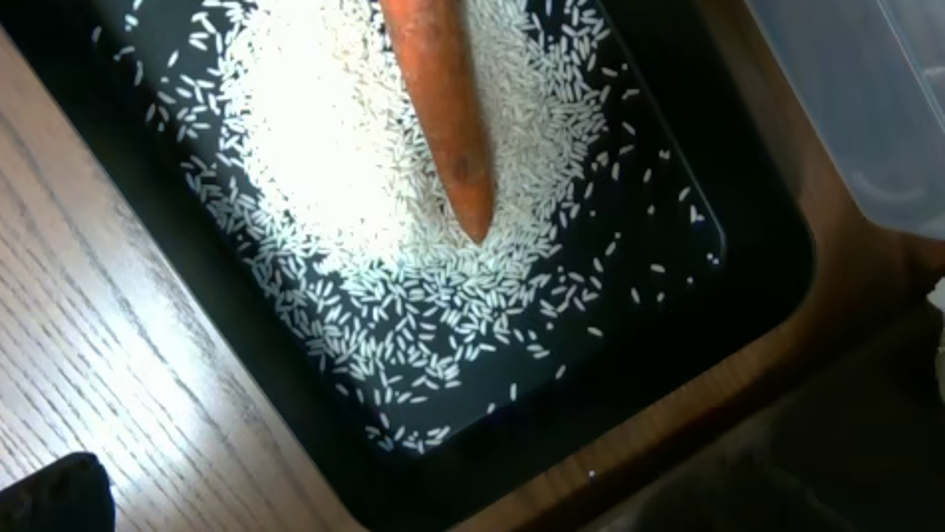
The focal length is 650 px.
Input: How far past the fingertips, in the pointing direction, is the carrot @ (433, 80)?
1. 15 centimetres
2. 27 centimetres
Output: 1. 15 centimetres
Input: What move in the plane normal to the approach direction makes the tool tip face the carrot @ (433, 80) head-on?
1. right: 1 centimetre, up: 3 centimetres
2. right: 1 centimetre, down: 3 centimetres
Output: 1. right: 1 centimetre, up: 3 centimetres
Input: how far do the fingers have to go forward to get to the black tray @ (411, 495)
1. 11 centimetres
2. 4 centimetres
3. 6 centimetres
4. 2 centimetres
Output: 1. 11 centimetres
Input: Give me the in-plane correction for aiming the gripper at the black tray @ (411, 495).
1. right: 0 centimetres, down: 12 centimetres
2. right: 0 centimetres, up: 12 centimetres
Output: 1. right: 0 centimetres, down: 12 centimetres
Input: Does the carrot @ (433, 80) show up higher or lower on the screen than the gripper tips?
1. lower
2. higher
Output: 2. higher
